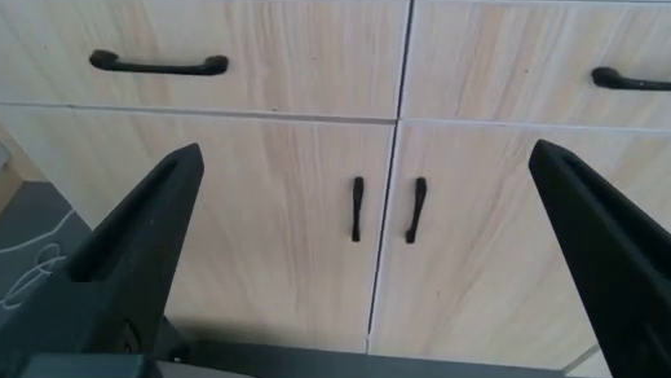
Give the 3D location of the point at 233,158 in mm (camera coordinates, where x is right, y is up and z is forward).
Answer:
(-138, 42, 568)

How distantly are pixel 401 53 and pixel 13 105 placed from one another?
1.534 feet

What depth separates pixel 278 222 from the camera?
2.166ft

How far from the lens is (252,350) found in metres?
1.080

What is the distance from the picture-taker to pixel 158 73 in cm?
43.3

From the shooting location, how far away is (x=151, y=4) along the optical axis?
0.375m

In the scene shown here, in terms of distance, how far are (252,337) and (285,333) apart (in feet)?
0.319

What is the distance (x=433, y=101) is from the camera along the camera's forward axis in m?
0.466

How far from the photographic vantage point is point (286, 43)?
40.4 cm

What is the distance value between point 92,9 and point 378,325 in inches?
31.00

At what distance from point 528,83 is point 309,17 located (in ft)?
0.800

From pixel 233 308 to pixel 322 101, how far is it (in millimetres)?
628

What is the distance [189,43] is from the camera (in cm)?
40.9

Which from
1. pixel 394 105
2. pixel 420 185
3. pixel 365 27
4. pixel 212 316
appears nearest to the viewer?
pixel 365 27

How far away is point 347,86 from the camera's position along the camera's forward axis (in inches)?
17.69

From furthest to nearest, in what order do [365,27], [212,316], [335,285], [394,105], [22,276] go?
[22,276], [212,316], [335,285], [394,105], [365,27]

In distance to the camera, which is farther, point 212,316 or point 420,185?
point 212,316

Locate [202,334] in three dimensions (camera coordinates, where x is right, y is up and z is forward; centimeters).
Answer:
(-34.0, -37.2, 109.1)

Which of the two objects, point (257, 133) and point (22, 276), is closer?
point (257, 133)

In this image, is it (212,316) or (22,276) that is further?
(22,276)

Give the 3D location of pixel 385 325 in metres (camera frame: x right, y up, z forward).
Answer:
(0.111, -0.296, 0.925)

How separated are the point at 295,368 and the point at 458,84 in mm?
854

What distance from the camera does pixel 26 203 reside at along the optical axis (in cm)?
136.8
